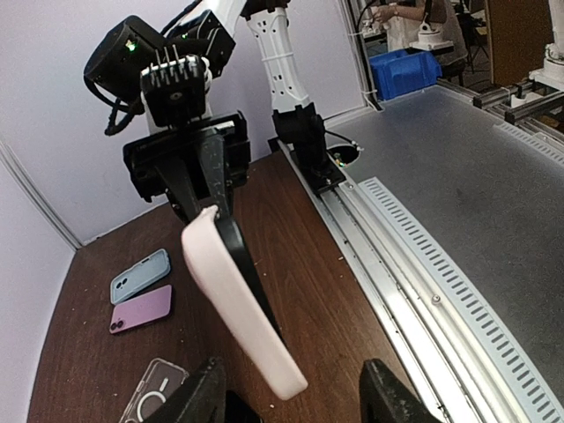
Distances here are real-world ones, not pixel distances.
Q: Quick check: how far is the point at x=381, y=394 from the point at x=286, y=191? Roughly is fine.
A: 55 cm
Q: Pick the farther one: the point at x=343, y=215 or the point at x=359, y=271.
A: The point at x=343, y=215 is further.
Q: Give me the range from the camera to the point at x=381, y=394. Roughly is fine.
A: The depth is 7 cm.
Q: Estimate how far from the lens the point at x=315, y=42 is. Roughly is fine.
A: 66 cm.
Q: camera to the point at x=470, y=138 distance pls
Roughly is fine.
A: The depth is 54 cm.
